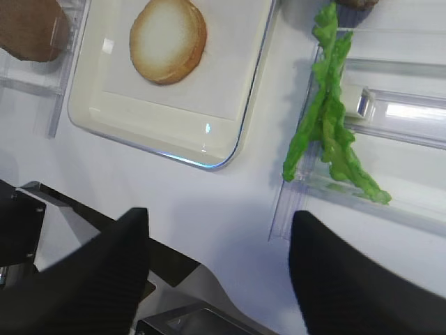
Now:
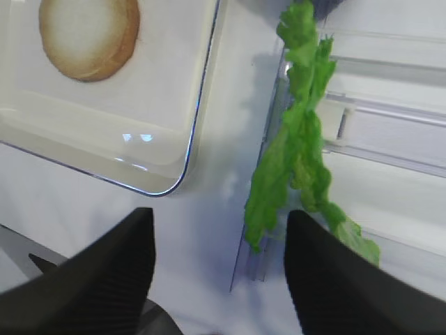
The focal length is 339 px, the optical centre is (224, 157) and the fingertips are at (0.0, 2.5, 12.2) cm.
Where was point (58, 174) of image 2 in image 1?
[128, 154]
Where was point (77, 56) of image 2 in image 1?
[156, 64]
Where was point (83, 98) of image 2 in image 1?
[157, 97]
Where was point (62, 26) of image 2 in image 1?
[147, 42]
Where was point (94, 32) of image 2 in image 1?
[172, 46]
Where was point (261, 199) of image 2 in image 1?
[296, 149]
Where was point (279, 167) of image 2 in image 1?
[310, 125]
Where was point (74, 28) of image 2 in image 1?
[156, 44]
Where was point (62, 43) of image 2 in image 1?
[146, 55]
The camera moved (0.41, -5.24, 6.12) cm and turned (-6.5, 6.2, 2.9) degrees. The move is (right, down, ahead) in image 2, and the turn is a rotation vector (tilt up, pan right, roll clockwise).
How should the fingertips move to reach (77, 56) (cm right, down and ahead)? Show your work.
Same point in image 1: (156, 64)
Lens distortion: small
Corrected for the turn = (156, 64) rotated by (6.5, -6.2, -2.9) degrees = (107, 22)
Shift in y = 22 - 56 = -34 px
Pixels from centre = 22 - 157 = -135 px
Depth = (focal length · move down - pixels from centre · move ahead) / shift = (339 · (-5.24) - (-135) · 6.12) / (-34) = (-1776.36 - (-826.2)) / (-34) = -950.16 / (-34) = 27.9 cm
Right of the camera ≈ -12.0 cm
Down from the camera ≈ -8.1 cm
From the fingertips = (right, down, depth) - fingertips = (-12.0, -8.1, 27.9) - (0.0, 2.5, 12.2) = (-12.0, -10.6, 15.7) cm
If I closed now, would that point be between the fingertips? no
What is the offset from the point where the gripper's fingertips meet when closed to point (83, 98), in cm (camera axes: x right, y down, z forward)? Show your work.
Same point in image 1: (157, 97)
Lens distortion: small
Corrected for the turn = (157, 97) rotated by (6.5, -6.2, -2.9) degrees = (111, 59)
Shift in y = 59 - 98 = -39 px
Pixels from centre = 59 - 157 = -98 px
Depth = (focal length · move down - pixels from centre · move ahead) / shift = (339 · (-5.24) - (-98) · 6.12) / (-39) = (-1776.36 - (-599.76)) / (-39) = -1176.6 / (-39) = 30.2 cm
Right of the camera = (x - centre x) · depth / focal length = (83 - 224) · 30.2 / 339 = -12.6 cm
Down from the camera = (y - centre y) · depth / focal length = (98 - 157) · 30.2 / 339 = -5.3 cm
From the fingertips = (right, down, depth) - fingertips = (-12.6, -5.3, 30.2) - (0.0, 2.5, 12.2) = (-12.6, -7.8, 18.0) cm
If I closed now, would that point be between the fingertips? no
